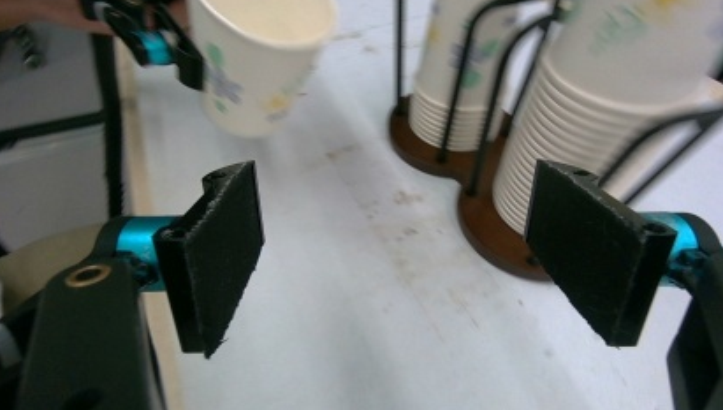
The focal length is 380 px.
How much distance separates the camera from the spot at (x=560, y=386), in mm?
204 mm
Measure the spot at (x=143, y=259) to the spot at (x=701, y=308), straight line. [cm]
10.5 cm
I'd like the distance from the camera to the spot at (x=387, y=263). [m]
0.254 m
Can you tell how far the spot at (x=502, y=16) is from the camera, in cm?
23.0 cm
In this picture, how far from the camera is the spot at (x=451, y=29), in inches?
9.5 in
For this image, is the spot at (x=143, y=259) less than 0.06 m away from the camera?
nope
